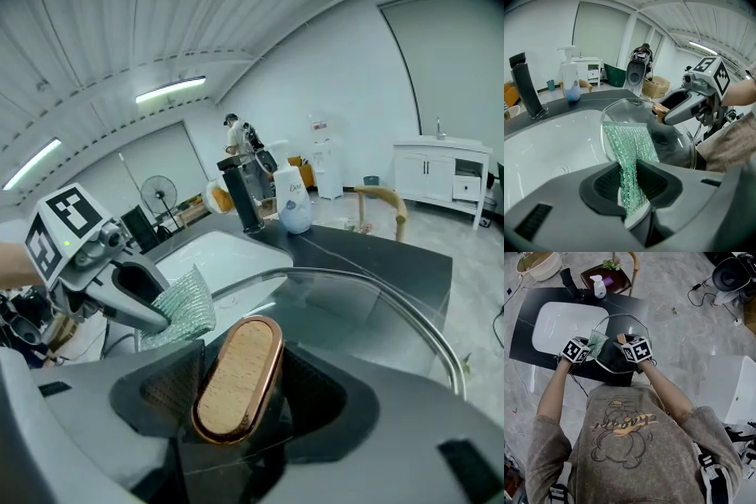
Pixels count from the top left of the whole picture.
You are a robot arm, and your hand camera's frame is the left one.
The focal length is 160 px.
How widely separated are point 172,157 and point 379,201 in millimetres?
4196

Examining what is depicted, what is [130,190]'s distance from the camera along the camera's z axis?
3.07m

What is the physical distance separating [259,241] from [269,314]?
0.652 ft

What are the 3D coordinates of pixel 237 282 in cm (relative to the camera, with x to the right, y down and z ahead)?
(-2.2, 4.7, 24.5)

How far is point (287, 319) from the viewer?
173mm

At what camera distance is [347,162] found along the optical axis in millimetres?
2221

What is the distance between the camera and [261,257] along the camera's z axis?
1.008 feet

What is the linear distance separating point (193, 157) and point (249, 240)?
13.851ft

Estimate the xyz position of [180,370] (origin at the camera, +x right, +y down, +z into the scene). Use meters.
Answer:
(-0.037, 0.061, 0.068)

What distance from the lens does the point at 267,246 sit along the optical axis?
1.080 feet

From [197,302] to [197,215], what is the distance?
4.03 metres

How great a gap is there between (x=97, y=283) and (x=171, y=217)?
3.66 m

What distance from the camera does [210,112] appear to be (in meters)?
3.33

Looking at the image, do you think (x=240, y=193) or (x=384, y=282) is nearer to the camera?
(x=384, y=282)

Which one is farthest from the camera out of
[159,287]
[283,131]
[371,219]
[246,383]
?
[283,131]

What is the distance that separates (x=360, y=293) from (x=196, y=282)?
0.608 ft

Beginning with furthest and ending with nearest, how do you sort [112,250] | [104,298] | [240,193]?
[240,193] > [112,250] > [104,298]

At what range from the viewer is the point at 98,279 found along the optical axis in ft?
0.43

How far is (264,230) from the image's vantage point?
0.40 m

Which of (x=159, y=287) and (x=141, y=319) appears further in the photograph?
(x=159, y=287)

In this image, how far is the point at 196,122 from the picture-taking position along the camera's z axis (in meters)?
3.29

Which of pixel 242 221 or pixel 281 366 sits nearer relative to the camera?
pixel 281 366

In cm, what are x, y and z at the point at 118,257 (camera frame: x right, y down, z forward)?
(-16.6, 0.5, 16.7)
